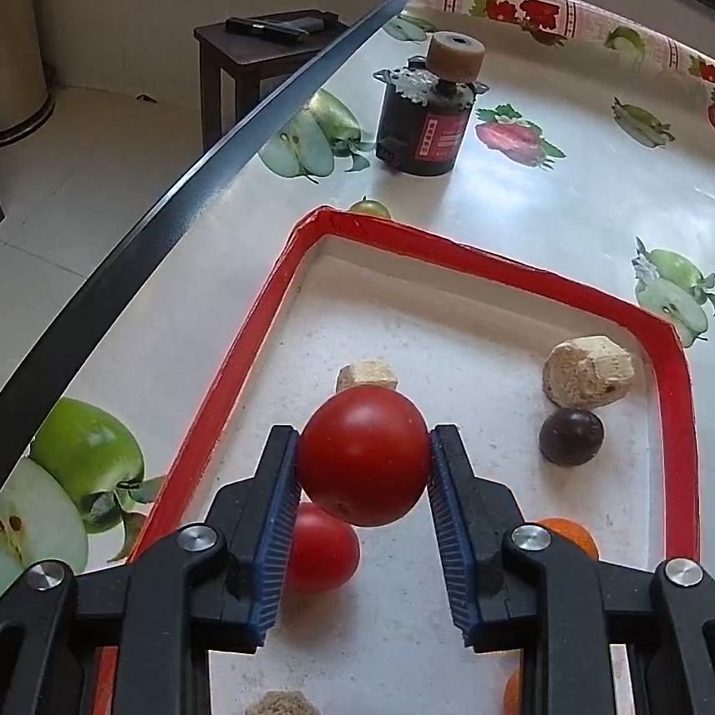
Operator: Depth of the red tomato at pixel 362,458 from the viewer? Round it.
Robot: around 10 cm
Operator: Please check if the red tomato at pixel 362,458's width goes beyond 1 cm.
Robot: yep
